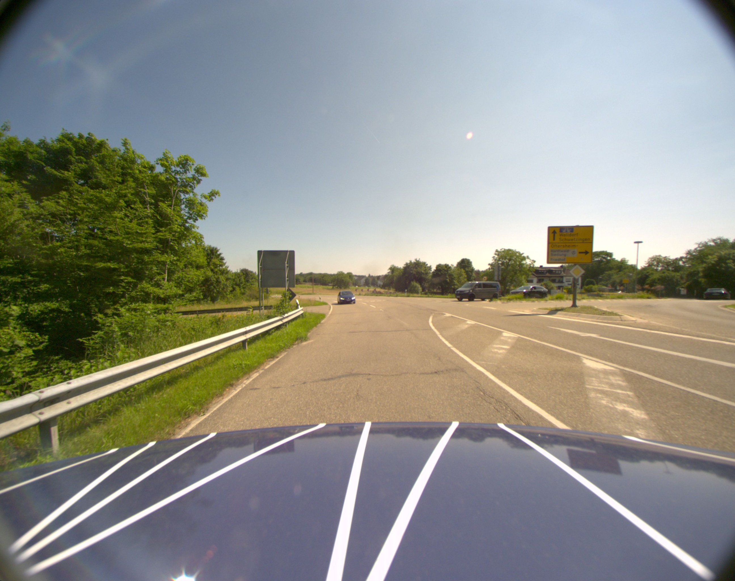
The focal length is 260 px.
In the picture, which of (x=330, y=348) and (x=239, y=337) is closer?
(x=239, y=337)

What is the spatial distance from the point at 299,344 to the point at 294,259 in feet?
23.1

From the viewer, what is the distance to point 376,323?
505 inches

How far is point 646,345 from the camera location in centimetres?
638

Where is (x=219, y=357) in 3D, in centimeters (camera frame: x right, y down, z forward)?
(-297, 127, 513)

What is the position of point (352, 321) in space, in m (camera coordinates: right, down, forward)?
(-0.87, 1.52, 13.99)

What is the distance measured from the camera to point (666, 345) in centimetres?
636

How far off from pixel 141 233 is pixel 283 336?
6457 millimetres

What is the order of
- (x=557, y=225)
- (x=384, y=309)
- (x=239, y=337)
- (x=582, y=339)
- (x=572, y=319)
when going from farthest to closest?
(x=384, y=309) → (x=557, y=225) → (x=572, y=319) → (x=582, y=339) → (x=239, y=337)

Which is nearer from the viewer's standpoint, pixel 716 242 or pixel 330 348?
pixel 330 348

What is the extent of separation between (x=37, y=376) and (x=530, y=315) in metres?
18.9

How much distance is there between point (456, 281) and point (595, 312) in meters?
64.4

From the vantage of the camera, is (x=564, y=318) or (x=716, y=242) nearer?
(x=564, y=318)

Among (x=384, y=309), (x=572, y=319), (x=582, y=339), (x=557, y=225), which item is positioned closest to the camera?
(x=582, y=339)

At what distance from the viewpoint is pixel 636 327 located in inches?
337

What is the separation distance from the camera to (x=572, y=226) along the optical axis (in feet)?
44.5

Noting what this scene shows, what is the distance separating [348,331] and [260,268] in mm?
6691

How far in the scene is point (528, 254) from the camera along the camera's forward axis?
188 ft

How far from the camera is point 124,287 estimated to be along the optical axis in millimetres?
9513

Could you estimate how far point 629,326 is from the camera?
8.77 metres

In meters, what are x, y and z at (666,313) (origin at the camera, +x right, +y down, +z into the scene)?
(14.69, 0.98, 12.74)

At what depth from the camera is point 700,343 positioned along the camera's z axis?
629 centimetres

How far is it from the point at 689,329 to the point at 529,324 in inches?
172
